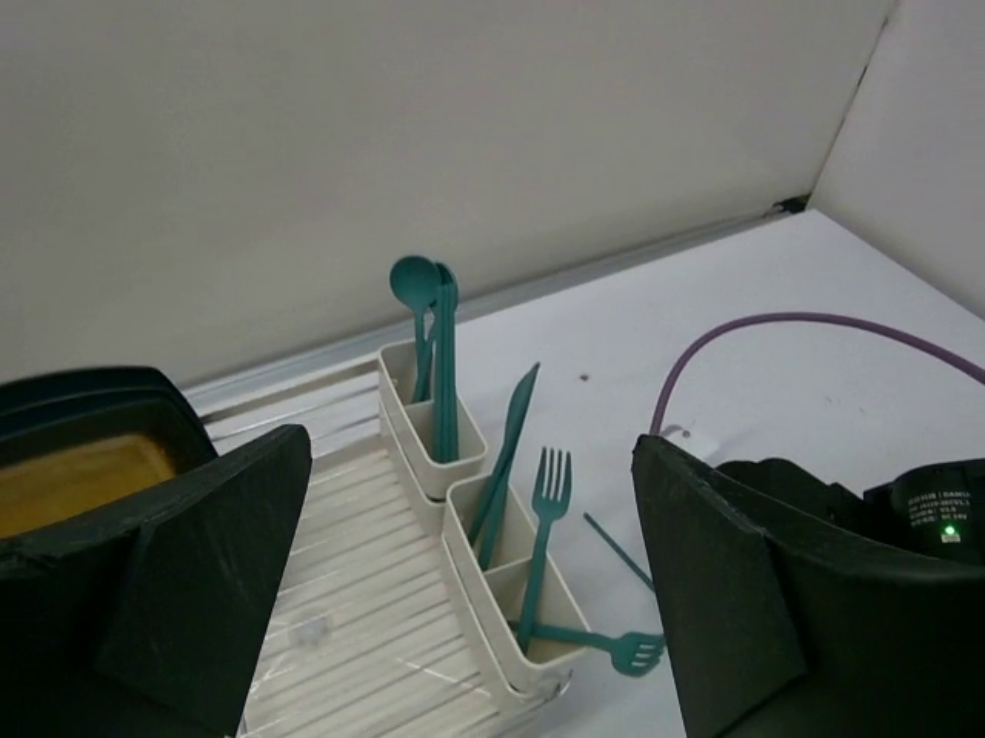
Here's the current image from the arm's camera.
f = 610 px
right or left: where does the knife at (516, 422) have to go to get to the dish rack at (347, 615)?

left

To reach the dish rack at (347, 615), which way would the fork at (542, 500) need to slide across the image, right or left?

left

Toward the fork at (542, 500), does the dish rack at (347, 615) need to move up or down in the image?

up

